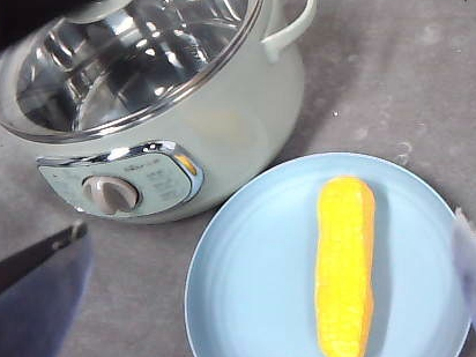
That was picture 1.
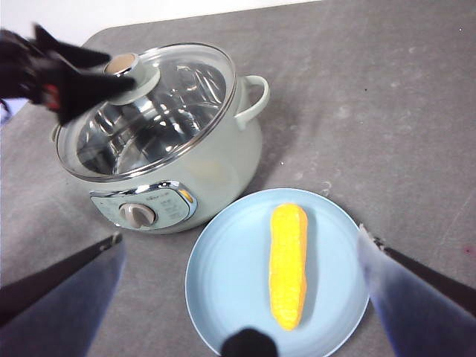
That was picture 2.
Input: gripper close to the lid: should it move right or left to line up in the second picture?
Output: left
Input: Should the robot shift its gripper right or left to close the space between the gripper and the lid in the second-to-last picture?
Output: left
